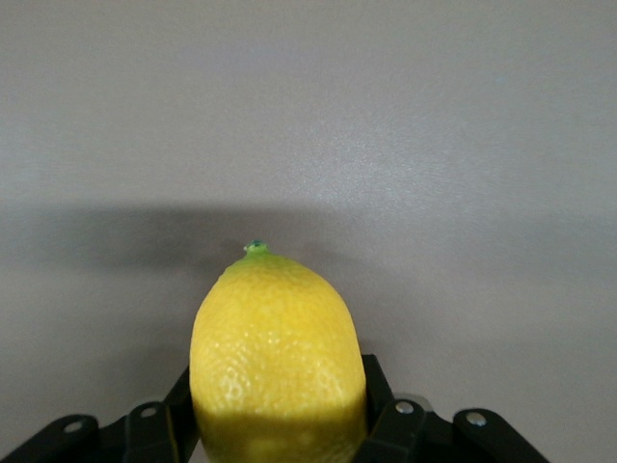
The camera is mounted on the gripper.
Judging by eye, the surface at [166, 277] is 17.3 cm from the camera.
Of the two, the surface at [295, 385] and the surface at [552, 161], the one nearest the camera is the surface at [295, 385].
In this image, the depth of the surface at [312, 401] is roughly 11.0 cm.
A straight line from the surface at [552, 161] to the surface at [284, 147] would be 12.6 cm long.
